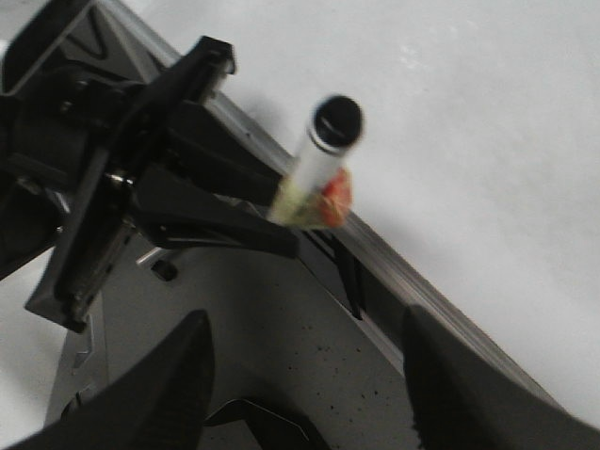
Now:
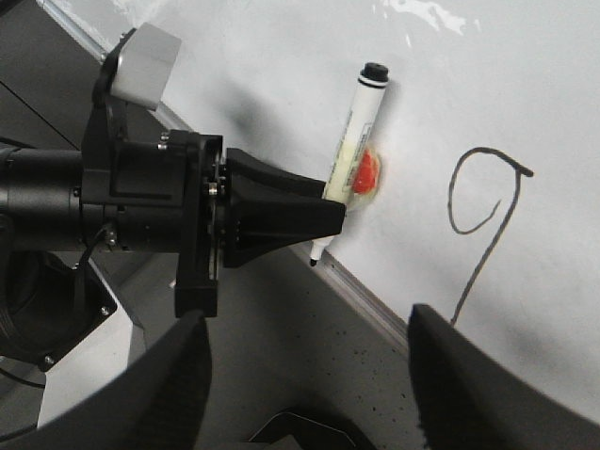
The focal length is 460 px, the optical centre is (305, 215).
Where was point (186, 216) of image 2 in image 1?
moved
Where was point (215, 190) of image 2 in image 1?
moved
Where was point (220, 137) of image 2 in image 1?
moved
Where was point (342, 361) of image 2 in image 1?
[305, 355]
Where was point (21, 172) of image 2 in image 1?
moved
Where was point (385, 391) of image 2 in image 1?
[345, 389]
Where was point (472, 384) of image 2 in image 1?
on the gripper
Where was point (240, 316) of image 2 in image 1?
[206, 302]
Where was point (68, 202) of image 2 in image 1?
moved
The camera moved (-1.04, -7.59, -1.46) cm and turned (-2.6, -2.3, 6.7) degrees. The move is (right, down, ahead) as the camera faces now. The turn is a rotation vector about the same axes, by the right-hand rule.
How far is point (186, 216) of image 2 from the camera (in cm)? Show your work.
In image 1: it moved, so can't triangulate
Depth ≈ 22.5 cm
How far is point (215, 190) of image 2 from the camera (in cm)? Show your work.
In image 1: it moved, so can't triangulate
Depth ≈ 24.7 cm
